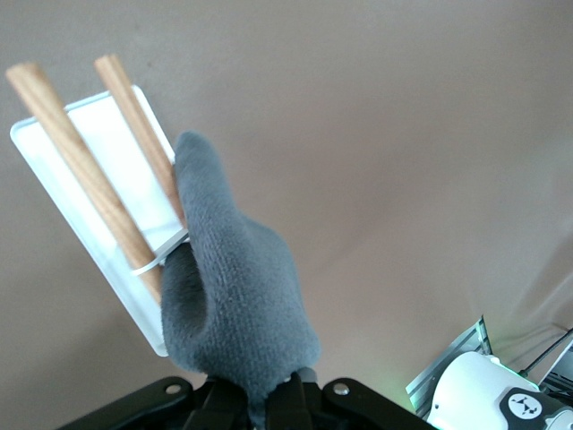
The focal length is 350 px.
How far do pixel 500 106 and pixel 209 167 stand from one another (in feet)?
1.835

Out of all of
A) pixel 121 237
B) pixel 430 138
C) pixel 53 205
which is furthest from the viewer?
pixel 430 138

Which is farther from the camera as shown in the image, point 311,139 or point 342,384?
point 311,139

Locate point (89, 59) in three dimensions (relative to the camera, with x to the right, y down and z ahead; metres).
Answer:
(-0.169, -0.135, 0.292)

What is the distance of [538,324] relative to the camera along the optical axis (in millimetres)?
681

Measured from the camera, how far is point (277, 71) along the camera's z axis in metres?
0.372

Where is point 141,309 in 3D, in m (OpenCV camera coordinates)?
(-0.139, 0.086, 0.327)

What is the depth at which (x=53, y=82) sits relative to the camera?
0.923 ft

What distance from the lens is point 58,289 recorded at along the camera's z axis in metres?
0.295

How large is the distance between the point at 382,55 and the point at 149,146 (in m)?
0.336

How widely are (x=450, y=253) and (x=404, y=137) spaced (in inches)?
7.90

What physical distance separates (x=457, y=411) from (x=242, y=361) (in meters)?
0.525

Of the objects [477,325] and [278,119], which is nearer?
[278,119]

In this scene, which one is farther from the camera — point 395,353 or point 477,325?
point 477,325

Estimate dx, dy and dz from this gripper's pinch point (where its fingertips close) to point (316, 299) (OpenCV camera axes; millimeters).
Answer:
(43, 36, 259)

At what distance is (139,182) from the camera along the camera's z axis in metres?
0.315

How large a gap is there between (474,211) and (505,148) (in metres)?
0.126

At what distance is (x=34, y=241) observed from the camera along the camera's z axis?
28.4cm

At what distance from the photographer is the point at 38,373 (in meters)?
0.294

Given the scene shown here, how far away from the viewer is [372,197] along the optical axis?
0.450m

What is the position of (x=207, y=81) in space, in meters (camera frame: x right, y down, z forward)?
(-0.080, -0.135, 0.339)

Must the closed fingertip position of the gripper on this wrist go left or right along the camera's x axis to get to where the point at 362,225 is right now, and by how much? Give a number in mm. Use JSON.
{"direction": "right", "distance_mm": 104}

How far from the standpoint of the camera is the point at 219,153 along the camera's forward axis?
1.153 feet

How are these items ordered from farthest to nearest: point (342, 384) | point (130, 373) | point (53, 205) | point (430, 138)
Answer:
point (430, 138) → point (130, 373) → point (53, 205) → point (342, 384)

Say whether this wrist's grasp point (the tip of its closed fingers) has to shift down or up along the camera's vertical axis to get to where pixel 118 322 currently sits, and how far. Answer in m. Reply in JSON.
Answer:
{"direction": "down", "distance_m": 0.033}

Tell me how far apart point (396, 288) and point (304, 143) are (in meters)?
0.242

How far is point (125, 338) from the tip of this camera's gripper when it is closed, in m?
0.221
